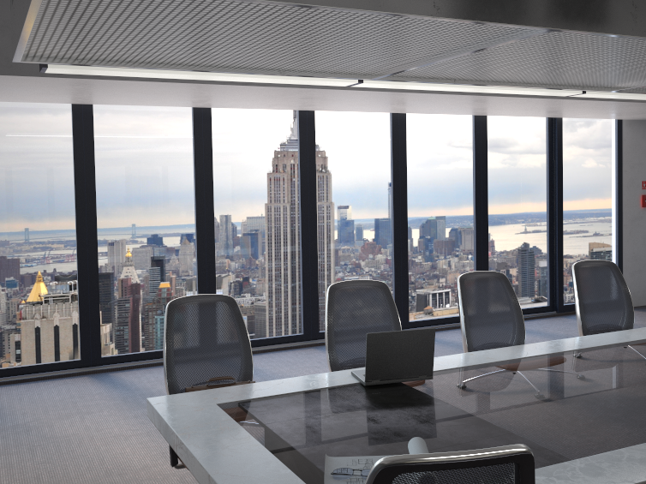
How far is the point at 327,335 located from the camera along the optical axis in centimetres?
456

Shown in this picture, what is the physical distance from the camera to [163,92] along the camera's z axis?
623cm

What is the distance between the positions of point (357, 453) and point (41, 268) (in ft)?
16.9

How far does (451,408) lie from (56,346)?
4.96 m

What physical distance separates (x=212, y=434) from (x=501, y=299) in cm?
248

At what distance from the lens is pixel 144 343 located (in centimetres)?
767

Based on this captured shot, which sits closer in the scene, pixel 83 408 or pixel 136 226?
pixel 83 408

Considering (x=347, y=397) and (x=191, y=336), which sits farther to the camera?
(x=191, y=336)

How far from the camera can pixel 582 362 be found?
421 centimetres

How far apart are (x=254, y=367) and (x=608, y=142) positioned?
5.71 m

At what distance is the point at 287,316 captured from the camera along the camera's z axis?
8272 mm

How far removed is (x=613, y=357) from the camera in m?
4.31

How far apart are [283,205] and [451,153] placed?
2.23 meters

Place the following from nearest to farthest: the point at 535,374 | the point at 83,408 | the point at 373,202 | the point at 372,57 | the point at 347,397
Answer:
the point at 372,57, the point at 347,397, the point at 535,374, the point at 83,408, the point at 373,202

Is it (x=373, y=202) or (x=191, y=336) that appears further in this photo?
(x=373, y=202)

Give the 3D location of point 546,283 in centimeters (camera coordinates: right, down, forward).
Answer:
(289, 54, 973)

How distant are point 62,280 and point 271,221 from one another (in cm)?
215

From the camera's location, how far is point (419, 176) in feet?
29.0

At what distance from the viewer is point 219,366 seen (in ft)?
13.7

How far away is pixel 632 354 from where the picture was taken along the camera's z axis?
14.3 ft

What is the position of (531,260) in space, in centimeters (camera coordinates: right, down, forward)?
(267, 24, 961)

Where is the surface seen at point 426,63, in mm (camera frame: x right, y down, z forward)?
(455, -785, 3306)

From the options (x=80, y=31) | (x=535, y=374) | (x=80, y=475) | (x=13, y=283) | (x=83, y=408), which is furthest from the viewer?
(x=13, y=283)
